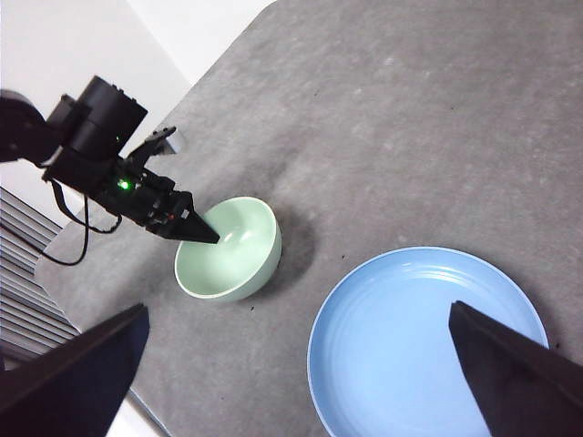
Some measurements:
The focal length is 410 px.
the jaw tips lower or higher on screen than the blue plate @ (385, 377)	higher
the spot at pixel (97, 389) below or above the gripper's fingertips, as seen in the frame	below
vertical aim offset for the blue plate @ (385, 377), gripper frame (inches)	7.6 down
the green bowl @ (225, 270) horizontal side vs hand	left
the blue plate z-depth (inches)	14.4
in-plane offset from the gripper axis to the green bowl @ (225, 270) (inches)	3.6 left and 6.9 down
